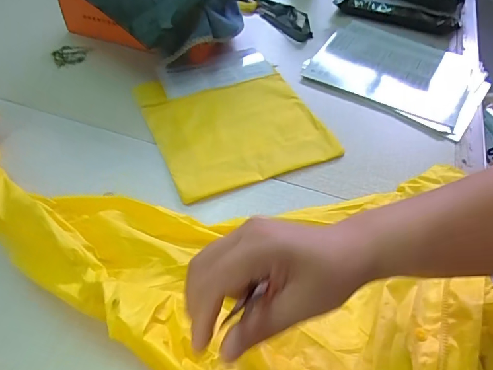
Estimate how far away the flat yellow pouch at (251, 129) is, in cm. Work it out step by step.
Edge pixels: (134, 90), (343, 152)
Physical size: about 36.0 cm
Size in pixels = sqrt((343 - 134)^2 + (152 - 90)^2) = 218 px
Focal length: about 400 px
Depth = focal length * physical size / size in pixels = 400 * 36.0 / 218 = 66.1 cm
